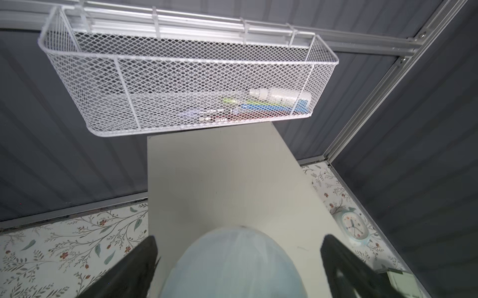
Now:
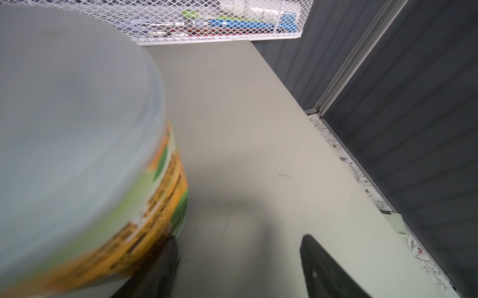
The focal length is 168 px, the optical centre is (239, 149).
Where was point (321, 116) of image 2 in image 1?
[329, 164]
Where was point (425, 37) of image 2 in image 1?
[420, 109]
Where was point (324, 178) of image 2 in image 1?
hidden
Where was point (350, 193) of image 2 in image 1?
hidden
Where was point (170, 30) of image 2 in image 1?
[214, 117]
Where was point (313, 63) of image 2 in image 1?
[321, 121]
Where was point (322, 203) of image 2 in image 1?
hidden
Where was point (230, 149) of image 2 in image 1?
[261, 223]
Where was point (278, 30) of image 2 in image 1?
[293, 112]
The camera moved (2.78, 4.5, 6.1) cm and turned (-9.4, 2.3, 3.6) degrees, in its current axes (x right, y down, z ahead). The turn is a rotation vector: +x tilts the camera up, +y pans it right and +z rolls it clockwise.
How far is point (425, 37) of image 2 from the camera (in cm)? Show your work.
In image 1: (420, 109)
Lens distortion: small, but non-square pixels can throw off triangulation
Estimated depth ≈ 42.8 cm
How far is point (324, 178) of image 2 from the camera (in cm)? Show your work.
In image 1: hidden, so can't triangulate
Estimated depth ≈ 14.2 cm
